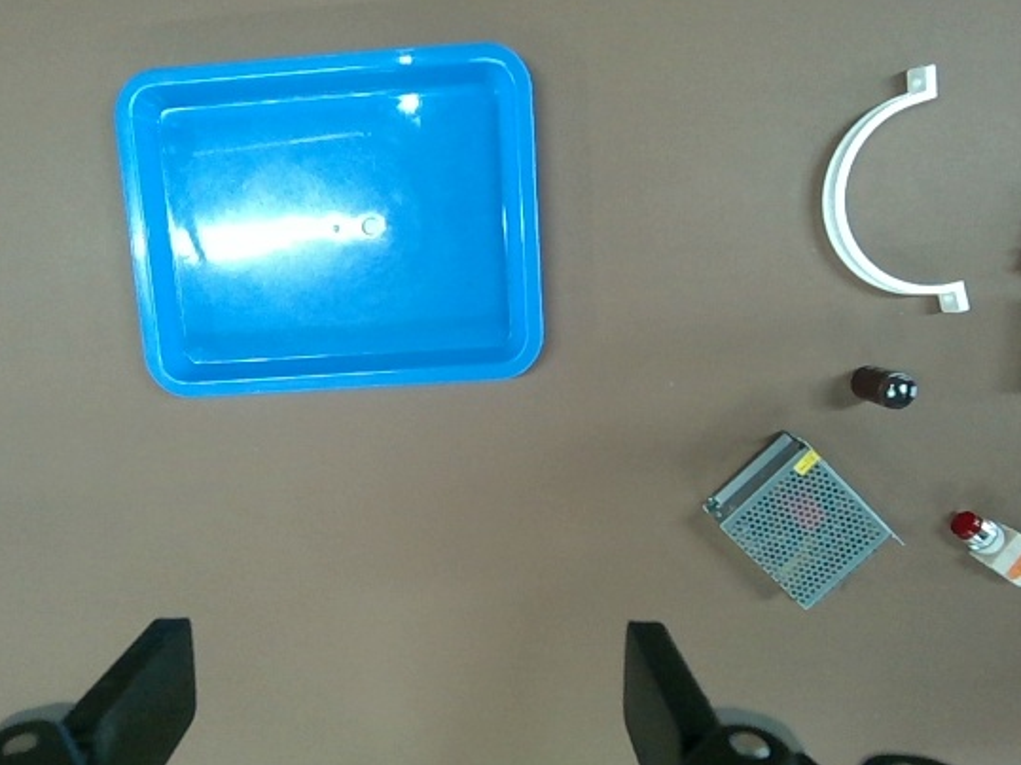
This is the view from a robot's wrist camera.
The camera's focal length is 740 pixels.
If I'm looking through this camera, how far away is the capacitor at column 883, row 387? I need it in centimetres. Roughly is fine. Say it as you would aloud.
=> Fifty-eight centimetres.
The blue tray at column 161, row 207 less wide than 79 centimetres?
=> Yes.
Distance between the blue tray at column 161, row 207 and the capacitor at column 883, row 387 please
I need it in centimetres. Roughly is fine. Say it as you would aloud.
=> Sixty-one centimetres.
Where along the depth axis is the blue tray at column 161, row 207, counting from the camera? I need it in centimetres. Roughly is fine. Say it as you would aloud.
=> Sixty-two centimetres.
